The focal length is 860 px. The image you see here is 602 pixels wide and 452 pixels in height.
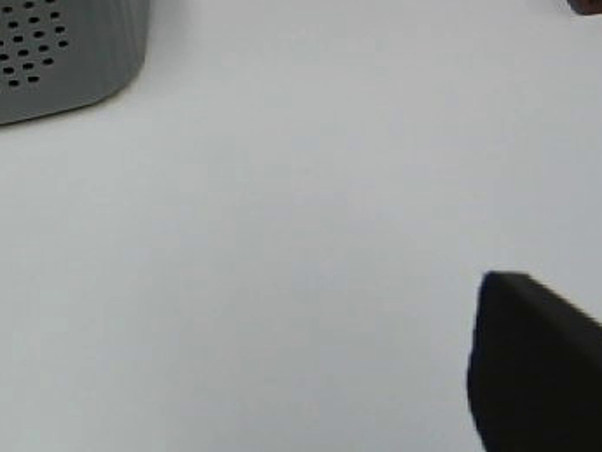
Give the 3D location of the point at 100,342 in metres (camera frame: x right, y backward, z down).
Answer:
(-0.092, -0.397, 0.053)

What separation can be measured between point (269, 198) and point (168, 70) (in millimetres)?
109

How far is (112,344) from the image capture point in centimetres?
39.7

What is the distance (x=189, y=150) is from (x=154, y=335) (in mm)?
107

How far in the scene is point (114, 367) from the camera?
1.282 feet

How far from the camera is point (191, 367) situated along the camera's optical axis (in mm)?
391

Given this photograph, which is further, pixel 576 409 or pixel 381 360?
pixel 381 360

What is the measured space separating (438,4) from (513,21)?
4.4 cm

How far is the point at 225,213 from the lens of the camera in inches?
17.13

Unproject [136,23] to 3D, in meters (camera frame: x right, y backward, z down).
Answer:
(-0.089, -0.455, -0.110)

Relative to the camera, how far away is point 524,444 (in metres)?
0.11

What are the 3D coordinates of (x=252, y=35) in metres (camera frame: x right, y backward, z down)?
(-0.028, -0.504, -0.113)

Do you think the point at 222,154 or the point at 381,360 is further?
the point at 222,154

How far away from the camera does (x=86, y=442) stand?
0.37 metres

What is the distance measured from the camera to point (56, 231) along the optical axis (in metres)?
0.43

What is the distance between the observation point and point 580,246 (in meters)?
0.42

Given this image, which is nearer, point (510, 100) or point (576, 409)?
point (576, 409)

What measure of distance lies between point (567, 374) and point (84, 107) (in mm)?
412

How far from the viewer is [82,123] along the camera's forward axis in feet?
1.54

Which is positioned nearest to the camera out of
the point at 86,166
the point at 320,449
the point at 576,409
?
the point at 576,409

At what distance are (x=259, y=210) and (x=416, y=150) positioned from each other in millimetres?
89

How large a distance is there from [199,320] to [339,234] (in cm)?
8.0

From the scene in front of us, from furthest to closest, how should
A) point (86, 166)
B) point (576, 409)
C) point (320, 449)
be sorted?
point (86, 166) > point (320, 449) > point (576, 409)
